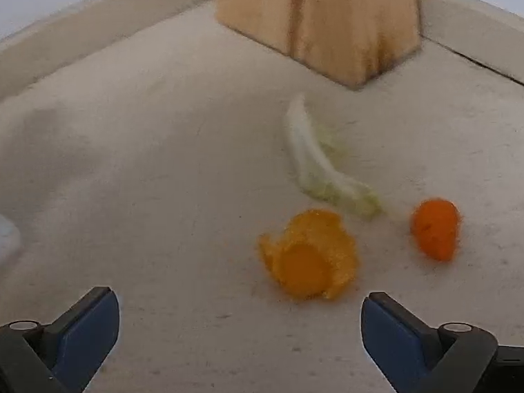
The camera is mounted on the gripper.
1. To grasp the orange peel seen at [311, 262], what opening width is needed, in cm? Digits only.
3.8
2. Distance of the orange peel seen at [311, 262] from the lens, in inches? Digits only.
8.5
